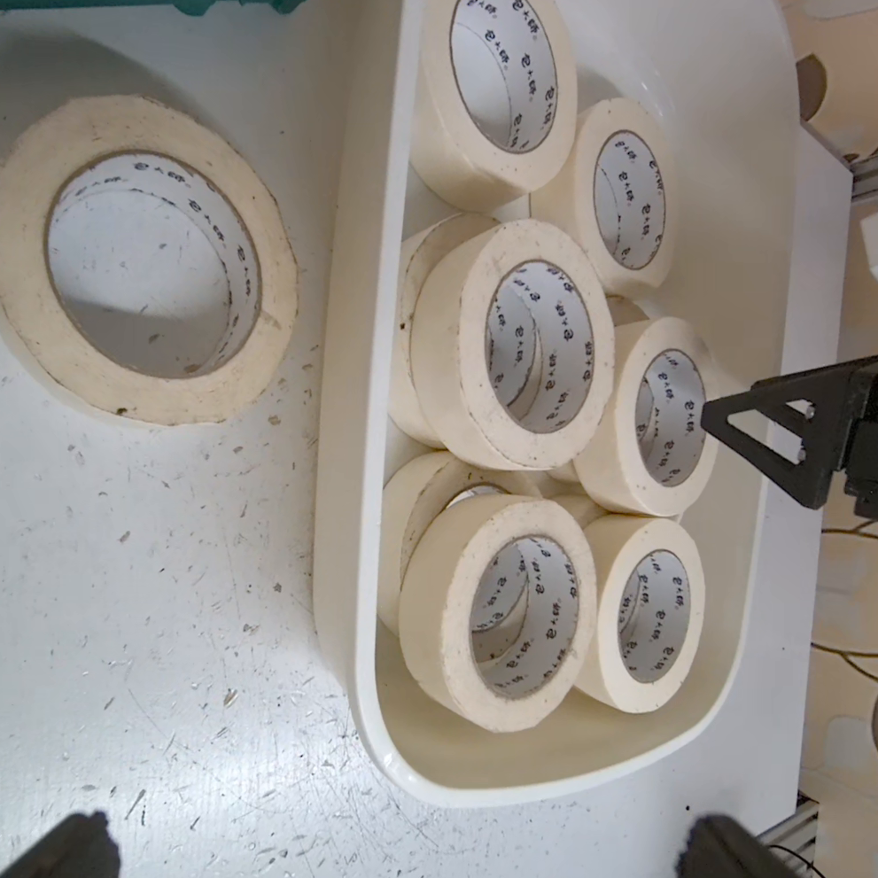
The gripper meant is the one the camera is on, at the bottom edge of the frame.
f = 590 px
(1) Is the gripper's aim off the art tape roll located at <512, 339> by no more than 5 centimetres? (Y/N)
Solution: N.
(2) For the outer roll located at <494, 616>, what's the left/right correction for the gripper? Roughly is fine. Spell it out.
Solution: Right by six centimetres.
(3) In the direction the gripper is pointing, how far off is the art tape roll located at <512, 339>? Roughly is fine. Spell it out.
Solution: Thirty centimetres.
